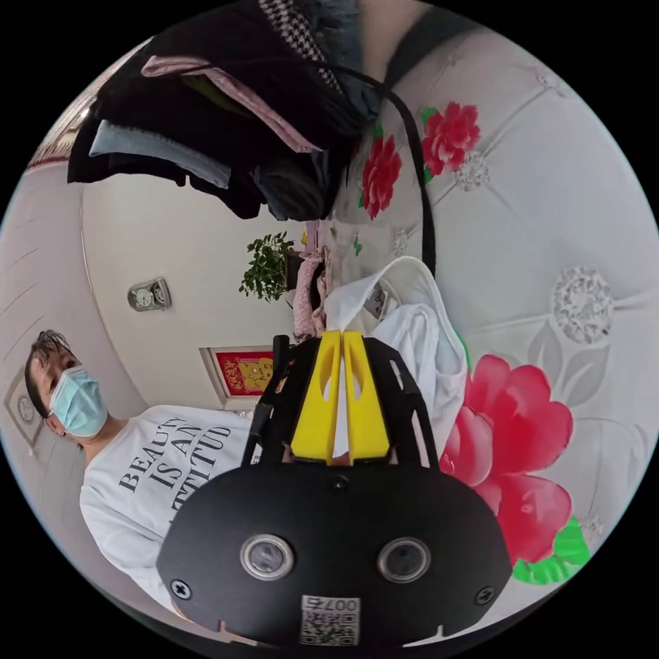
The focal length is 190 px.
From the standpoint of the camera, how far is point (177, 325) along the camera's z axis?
1.886m

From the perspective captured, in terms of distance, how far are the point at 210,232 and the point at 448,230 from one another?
2047 mm

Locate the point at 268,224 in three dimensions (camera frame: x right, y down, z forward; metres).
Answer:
(-0.559, -1.025, 1.567)

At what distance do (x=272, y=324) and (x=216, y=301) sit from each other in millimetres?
677

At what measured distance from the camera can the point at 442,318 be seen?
15.4 cm

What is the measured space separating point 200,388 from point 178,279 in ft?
5.274

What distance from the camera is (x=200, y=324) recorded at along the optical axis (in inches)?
76.58

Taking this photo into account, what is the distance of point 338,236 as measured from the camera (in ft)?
1.921

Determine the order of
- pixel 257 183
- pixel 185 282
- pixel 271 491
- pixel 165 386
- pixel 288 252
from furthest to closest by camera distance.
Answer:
pixel 165 386 → pixel 185 282 → pixel 288 252 → pixel 257 183 → pixel 271 491

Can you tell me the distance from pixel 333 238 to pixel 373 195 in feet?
1.255

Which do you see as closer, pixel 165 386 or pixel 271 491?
pixel 271 491

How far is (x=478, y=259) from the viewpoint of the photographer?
0.117 m

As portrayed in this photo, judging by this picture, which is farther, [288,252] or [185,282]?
[185,282]

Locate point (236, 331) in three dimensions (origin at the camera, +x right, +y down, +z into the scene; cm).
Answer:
(-106.9, -4.2, 207.7)

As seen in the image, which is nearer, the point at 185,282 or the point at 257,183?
the point at 257,183

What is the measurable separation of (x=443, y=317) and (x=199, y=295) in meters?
2.253

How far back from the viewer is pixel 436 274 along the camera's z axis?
172 millimetres

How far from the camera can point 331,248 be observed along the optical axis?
708mm

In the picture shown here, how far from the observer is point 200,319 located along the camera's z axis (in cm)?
191.7

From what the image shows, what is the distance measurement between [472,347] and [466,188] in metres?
0.136

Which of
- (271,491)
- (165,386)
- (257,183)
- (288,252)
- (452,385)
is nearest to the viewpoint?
(271,491)

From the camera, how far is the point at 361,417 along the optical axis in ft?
0.225

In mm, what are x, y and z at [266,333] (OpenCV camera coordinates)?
(-714, -26, 2137)
